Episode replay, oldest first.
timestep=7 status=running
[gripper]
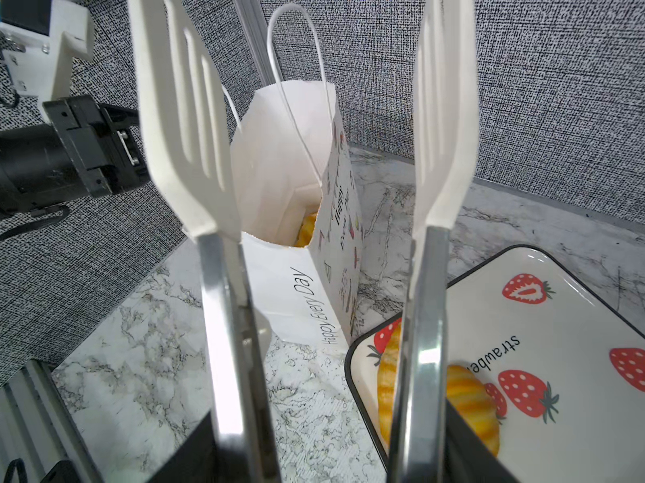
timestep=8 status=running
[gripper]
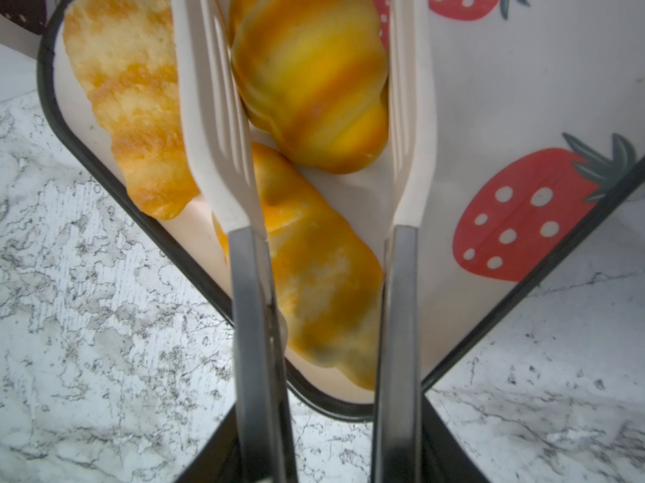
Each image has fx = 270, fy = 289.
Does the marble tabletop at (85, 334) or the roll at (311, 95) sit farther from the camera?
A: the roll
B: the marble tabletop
B
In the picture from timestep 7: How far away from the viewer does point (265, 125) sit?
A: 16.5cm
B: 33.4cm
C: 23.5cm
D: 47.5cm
B
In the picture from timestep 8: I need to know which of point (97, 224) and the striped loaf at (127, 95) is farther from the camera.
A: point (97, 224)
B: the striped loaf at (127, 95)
A
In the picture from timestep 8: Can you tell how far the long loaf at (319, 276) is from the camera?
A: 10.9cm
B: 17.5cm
A
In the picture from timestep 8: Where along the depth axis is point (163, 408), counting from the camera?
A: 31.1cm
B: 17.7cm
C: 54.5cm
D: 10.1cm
B
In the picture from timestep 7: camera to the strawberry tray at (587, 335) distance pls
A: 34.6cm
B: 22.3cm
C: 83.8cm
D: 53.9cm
A
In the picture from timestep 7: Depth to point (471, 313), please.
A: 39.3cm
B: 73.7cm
A
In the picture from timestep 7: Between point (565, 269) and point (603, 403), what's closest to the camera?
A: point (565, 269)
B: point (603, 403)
B
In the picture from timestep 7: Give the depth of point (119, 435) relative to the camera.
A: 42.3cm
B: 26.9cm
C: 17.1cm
A
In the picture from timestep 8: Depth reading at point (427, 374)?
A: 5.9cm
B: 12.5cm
B
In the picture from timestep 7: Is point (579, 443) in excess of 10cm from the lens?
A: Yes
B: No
A
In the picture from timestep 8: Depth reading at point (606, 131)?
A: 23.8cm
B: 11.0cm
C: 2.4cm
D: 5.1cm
B
